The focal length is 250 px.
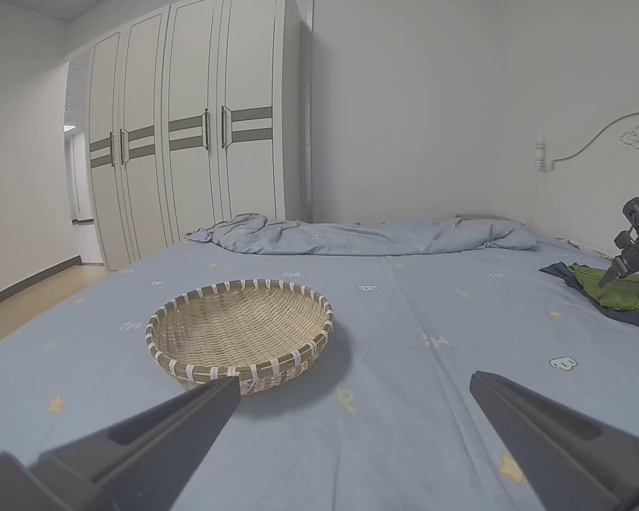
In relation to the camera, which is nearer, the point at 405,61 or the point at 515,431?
the point at 515,431

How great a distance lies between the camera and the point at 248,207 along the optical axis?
146.3 centimetres

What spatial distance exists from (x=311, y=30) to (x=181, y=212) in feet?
5.208

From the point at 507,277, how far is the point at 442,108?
60.41 inches

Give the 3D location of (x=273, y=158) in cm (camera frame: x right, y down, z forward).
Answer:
(-26.4, -53.8, 135.9)

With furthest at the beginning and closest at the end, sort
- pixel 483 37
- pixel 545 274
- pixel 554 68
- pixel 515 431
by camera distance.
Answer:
pixel 483 37, pixel 554 68, pixel 545 274, pixel 515 431

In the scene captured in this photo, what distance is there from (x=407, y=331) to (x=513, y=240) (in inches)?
33.21

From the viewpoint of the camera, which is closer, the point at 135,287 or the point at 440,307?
the point at 440,307

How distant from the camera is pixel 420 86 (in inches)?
60.58

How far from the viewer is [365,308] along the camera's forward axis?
1.710 ft

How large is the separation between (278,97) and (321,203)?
2.759ft

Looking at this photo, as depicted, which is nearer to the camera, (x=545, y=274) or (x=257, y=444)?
(x=257, y=444)

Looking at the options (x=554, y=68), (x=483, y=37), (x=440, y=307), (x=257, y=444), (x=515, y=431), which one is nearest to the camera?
(x=515, y=431)

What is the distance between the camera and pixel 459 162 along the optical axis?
1.670 meters

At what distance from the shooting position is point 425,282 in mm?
630

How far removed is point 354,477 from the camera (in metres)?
0.197

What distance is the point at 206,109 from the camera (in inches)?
51.63

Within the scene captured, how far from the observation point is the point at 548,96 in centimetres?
94.2

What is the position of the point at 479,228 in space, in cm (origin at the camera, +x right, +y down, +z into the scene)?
(68.2, -12.1, 95.2)

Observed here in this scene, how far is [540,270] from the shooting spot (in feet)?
2.125

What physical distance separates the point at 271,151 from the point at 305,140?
1.702 feet

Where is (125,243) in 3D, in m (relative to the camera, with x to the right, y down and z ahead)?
(-1.430, -0.086, 1.639)

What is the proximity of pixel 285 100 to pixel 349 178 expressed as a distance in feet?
2.359
